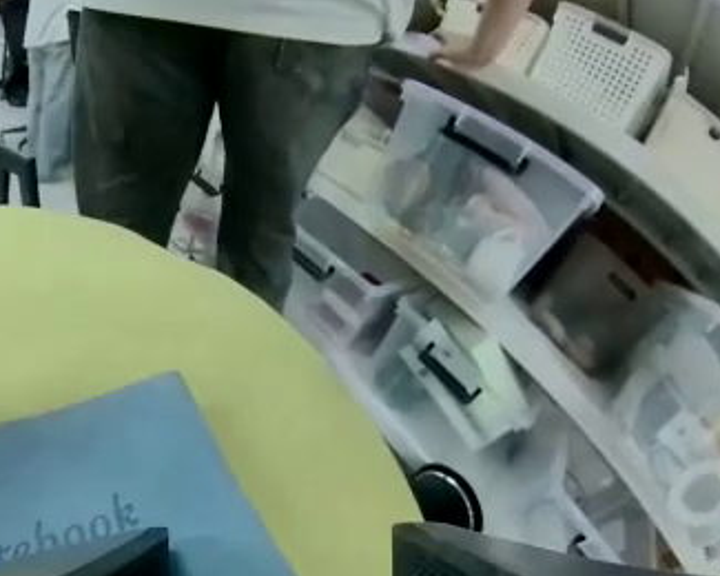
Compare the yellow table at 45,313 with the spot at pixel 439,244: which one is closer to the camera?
the yellow table at 45,313
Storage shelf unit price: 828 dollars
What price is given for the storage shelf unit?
828 dollars
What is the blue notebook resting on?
The blue notebook is on the yellow table.
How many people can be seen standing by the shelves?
There is one person standing by the shelves.
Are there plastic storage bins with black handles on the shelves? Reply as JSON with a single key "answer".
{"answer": "yes"}
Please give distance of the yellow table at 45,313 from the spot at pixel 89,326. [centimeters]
about 2.7 centimetres
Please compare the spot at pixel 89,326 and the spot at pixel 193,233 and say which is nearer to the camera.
the spot at pixel 89,326
